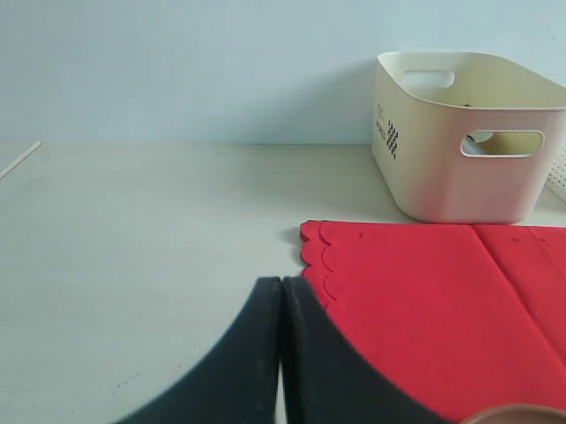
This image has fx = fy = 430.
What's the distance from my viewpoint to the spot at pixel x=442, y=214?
0.464 meters.
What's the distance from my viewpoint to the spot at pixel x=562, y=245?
0.436 meters.
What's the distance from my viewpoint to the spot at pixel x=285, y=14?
0.558 meters.
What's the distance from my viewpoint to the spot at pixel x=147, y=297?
0.386 meters.
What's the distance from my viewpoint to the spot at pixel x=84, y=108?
0.632 meters.
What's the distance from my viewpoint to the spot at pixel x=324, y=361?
0.076 meters.
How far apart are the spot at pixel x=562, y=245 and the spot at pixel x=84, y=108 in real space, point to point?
0.620 meters.
